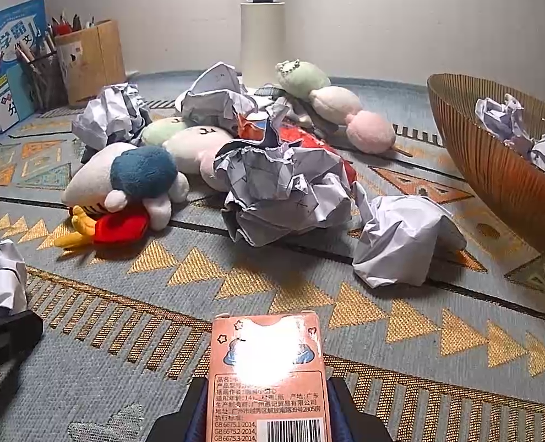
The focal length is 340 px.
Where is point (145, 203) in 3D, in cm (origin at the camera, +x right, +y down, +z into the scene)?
(-7.1, -1.2, 18.2)

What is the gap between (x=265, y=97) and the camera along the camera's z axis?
283mm

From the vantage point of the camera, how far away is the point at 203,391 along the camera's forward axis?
0.10 meters

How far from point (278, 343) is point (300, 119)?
20.4 centimetres

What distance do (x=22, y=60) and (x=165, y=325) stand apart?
1.793 ft

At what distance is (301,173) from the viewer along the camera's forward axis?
166 millimetres

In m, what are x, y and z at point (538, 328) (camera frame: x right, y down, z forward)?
(0.147, 0.048, 0.137)

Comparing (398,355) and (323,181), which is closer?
(398,355)

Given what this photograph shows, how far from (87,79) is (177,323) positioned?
41.2cm

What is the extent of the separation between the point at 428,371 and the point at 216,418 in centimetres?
9.1

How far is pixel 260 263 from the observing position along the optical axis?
171 millimetres

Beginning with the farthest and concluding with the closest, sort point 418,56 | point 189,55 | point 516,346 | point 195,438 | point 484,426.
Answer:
point 189,55 → point 418,56 → point 516,346 → point 484,426 → point 195,438

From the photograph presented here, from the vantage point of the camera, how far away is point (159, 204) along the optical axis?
185mm

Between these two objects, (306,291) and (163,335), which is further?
(306,291)

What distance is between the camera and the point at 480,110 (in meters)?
0.25

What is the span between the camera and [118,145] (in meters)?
0.20

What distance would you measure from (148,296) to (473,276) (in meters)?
0.17

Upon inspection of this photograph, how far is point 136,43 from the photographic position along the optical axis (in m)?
0.44

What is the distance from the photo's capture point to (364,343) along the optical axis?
13.4 cm

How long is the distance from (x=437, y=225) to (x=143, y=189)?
15.1 cm

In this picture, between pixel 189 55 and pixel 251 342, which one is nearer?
pixel 251 342

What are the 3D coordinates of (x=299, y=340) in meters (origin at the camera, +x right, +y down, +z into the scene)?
(0.010, 0.041, 0.111)

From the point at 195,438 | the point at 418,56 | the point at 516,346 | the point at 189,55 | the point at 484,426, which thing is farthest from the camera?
the point at 189,55
